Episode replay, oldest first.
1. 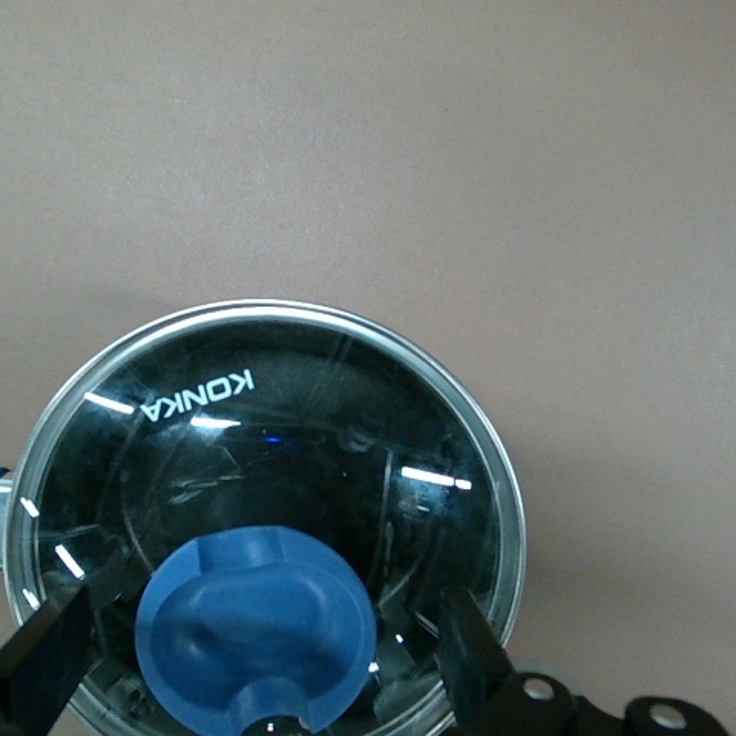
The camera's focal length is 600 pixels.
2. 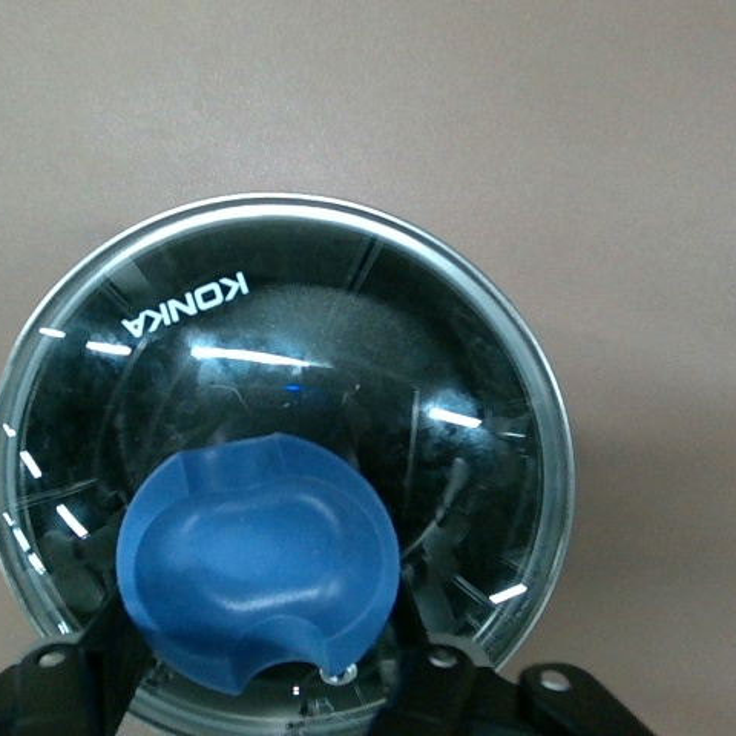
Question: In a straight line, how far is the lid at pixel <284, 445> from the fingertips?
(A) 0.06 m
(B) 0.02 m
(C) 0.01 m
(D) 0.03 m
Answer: A

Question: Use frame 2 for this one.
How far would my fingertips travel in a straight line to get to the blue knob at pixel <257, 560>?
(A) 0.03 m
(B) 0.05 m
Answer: B

